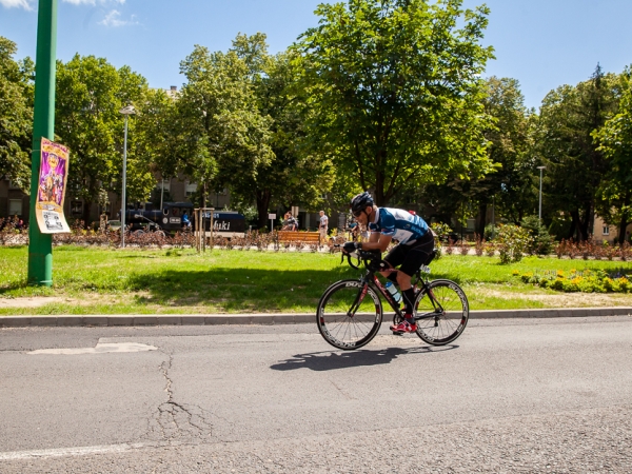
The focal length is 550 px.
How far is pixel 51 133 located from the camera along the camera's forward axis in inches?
412

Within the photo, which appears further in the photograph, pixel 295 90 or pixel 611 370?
pixel 295 90

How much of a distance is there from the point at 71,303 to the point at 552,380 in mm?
7327

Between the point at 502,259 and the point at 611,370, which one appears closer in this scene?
the point at 611,370

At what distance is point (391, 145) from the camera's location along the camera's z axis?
46.0 ft

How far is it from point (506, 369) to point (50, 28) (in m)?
9.70

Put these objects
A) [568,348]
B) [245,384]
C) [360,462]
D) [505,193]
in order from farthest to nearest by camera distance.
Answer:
[505,193], [568,348], [245,384], [360,462]

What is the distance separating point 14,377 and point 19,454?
6.47 feet

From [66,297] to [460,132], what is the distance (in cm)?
1028

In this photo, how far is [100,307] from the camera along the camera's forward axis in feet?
29.0

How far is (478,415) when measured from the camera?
4389 mm

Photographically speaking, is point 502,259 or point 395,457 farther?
point 502,259

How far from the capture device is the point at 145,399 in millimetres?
4579

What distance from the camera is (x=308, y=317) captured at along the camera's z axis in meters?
8.82

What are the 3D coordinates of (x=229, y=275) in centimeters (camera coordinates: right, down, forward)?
(-204, 90, 1299)

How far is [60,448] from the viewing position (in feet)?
11.7

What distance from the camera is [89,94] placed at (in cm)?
4773

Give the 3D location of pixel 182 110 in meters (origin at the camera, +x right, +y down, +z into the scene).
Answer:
(-9.44, -8.99, 39.08)

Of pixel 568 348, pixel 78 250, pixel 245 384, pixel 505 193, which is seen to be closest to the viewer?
pixel 245 384

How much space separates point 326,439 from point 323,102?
11.0 metres

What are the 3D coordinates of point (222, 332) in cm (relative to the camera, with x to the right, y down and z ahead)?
(-132, 135, 781)

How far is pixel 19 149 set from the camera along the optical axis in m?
36.4

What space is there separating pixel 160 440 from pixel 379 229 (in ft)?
11.6
